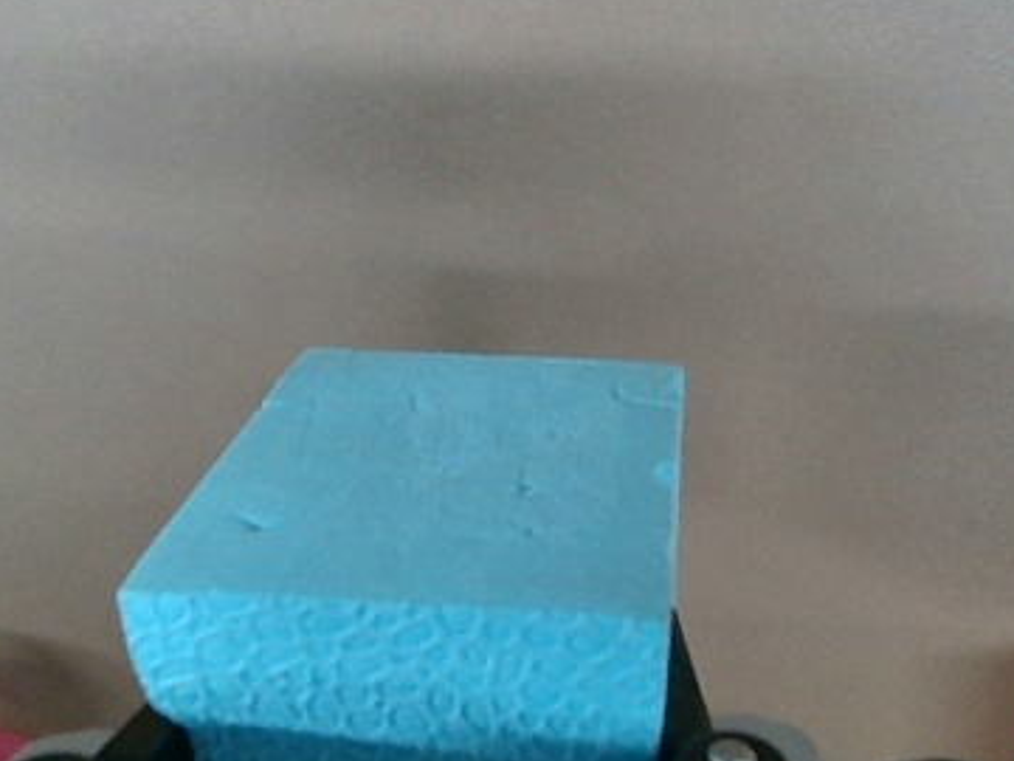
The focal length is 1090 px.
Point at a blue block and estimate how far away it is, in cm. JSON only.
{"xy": [401, 618], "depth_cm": 11.0}
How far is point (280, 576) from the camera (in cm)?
11.3
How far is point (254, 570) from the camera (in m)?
0.114
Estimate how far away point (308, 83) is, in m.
0.296
